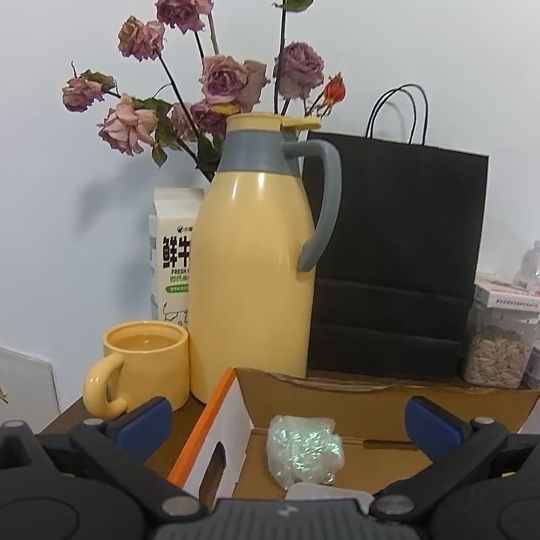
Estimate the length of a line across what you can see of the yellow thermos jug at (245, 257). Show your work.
Real size ≈ 12.8 cm
Edges: (191, 246), (314, 271)
Size in the image = √((314 - 191)² + (271 - 246)²) = 126 px
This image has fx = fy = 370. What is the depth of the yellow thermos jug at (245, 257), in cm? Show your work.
Distance from the camera = focal length · real size / size in the image = 370 · 12.8 / 126 = 37.6 cm
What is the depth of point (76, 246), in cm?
64.8
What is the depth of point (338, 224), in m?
0.479
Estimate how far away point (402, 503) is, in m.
0.060
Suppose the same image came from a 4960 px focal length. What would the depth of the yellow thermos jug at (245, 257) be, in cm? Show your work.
Distance from the camera = focal length · real size / size in the image = 4960 · 12.8 / 126 = 503.9 cm
